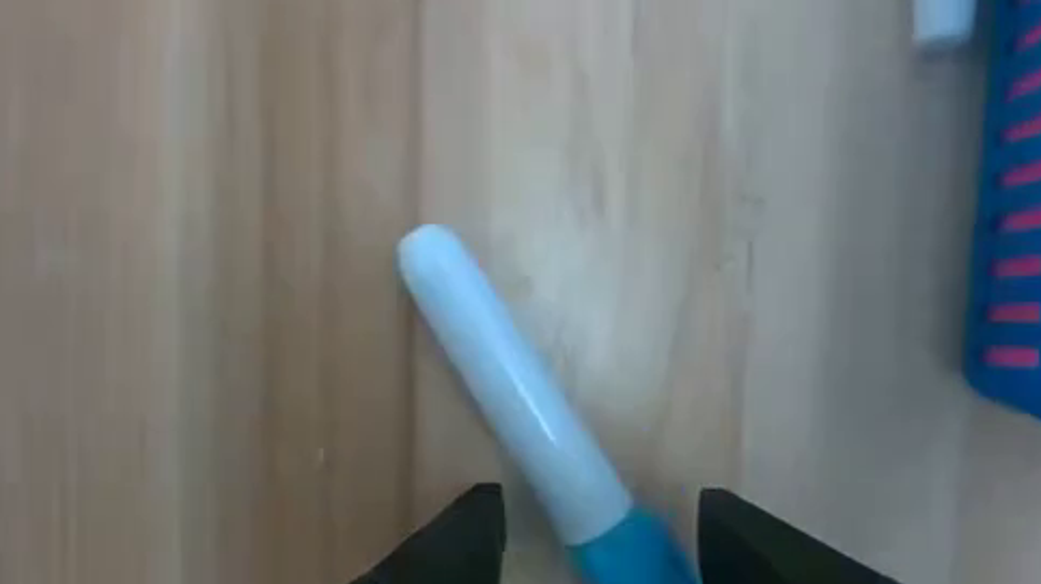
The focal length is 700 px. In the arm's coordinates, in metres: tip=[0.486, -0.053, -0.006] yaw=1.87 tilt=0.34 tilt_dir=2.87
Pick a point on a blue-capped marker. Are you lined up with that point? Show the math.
Blue-capped marker: pixel (552, 466)
Spot straight below the gripper: (598, 508)
Offset right in the image: about -0.008 m
Offset up in the image: about 0.008 m
Image right, in the arm's axes = (cos(yaw), sin(yaw)) = (cos(1.87), sin(1.87)) = (-0.295, 0.956)
Image up, in the arm's axes = (-sin(yaw), cos(yaw)) = (-0.956, -0.295)
Move = offset right * image right + offset up * image up = -0.008 * (-0.295, 0.956) + 0.008 * (-0.956, -0.295) = (-0.005, -0.010) m
New position = tip + move = (0.486, -0.053) + (-0.005, -0.010) = (0.481, -0.063) m
Length of the move = sqrt((-0.005)^2 + (-0.010)^2) = 0.011 m
Lined up (within 0.02 m)? 0.011 < 0.02, so yes
